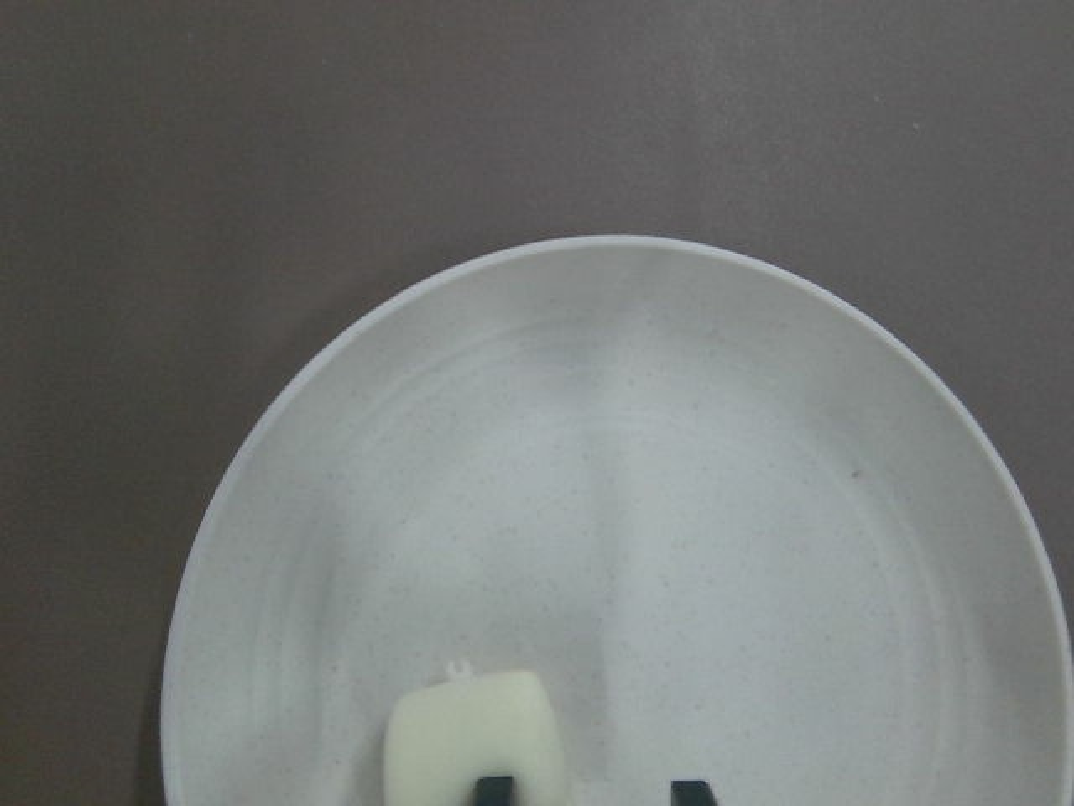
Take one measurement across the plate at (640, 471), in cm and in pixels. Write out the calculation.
Actual size ~ 18.8 cm
Edge pixels: (203, 521), (1031, 521)
Apparent size = 1031 - 203 = 828 px
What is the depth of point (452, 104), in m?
0.224
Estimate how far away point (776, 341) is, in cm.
20.0
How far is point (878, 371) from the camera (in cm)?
19.4
